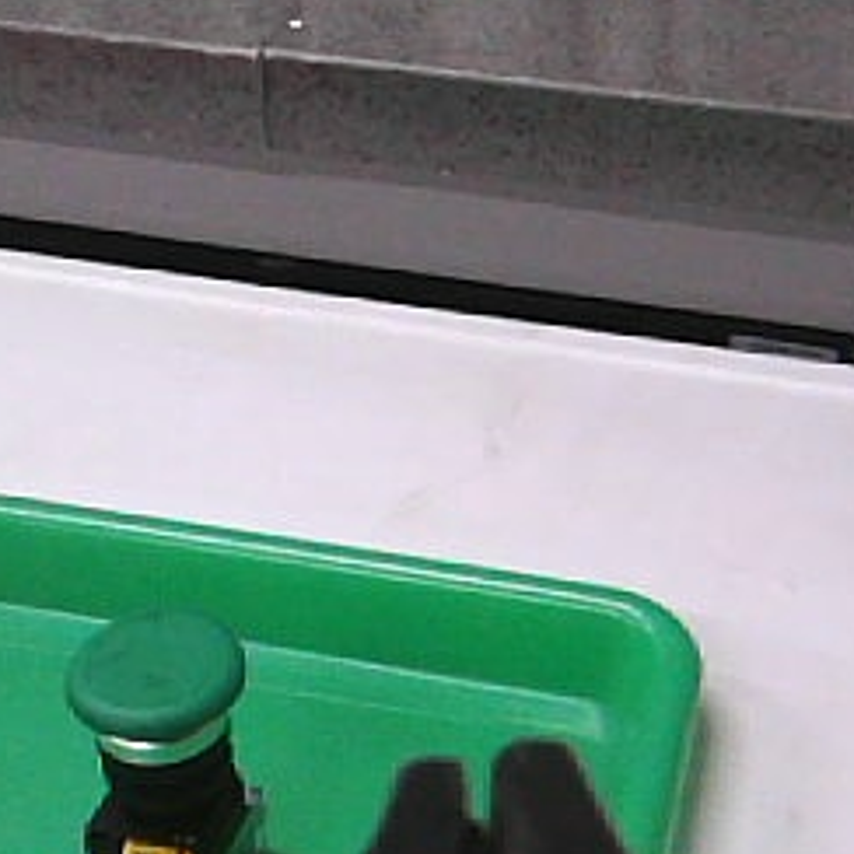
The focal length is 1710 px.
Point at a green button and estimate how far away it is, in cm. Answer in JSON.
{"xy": [152, 680], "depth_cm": 37.1}
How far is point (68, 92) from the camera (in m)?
0.64
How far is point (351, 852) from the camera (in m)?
0.43
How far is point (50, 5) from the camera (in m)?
0.65
